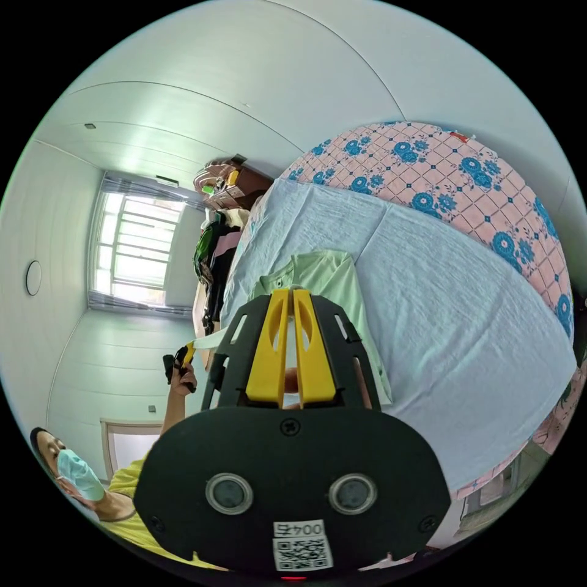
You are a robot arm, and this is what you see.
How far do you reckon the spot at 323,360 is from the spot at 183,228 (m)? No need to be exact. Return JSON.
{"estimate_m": 3.61}

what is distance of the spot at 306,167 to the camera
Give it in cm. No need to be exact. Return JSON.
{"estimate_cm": 50}

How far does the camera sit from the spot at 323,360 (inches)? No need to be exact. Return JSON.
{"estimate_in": 3}

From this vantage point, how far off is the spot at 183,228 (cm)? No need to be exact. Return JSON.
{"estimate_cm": 266}

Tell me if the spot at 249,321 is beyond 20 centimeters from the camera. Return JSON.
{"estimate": false}

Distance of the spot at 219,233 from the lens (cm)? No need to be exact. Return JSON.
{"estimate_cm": 145}

